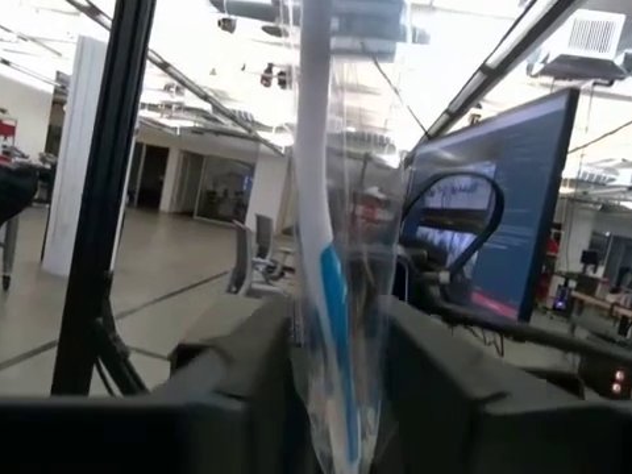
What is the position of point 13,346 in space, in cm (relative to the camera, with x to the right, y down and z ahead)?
(-184.7, 67.2, 249.2)

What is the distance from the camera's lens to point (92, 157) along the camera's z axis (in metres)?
0.478

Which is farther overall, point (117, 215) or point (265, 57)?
point (265, 57)

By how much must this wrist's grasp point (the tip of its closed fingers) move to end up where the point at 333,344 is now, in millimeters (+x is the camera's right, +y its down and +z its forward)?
(-1, 4, -20)

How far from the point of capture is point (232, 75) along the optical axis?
4783 millimetres

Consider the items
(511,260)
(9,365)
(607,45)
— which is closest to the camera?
(511,260)

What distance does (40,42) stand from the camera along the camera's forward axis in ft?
14.145

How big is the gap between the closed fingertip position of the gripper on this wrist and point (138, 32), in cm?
48.6

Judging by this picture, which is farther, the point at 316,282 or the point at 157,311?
the point at 157,311

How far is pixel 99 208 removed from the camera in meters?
0.483

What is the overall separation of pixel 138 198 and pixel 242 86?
6.127 ft

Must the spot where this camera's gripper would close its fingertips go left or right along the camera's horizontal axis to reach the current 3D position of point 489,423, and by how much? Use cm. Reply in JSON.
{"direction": "right", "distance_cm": 1.9}

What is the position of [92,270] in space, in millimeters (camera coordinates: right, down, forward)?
(-264, 40, 489)

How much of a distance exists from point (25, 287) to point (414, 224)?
11.689ft

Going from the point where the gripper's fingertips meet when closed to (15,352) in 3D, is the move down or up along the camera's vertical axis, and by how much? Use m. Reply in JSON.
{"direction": "down", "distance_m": 0.672}

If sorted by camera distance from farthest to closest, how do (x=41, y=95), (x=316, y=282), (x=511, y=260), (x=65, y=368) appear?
(x=41, y=95) > (x=511, y=260) > (x=65, y=368) > (x=316, y=282)

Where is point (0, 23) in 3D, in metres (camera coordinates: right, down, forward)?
(-3.185, -2.163, 4.112)

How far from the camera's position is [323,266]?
0.084 metres

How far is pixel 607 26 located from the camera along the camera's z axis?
10.015 feet

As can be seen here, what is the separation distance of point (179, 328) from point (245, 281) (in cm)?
66.2

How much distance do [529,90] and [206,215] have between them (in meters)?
3.724

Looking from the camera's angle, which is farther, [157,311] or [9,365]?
[157,311]

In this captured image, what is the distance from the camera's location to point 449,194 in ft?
3.419

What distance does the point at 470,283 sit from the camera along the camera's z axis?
894mm

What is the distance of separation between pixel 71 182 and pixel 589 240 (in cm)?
565.3

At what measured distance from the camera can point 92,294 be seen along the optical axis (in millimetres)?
491

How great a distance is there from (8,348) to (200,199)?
3.072m
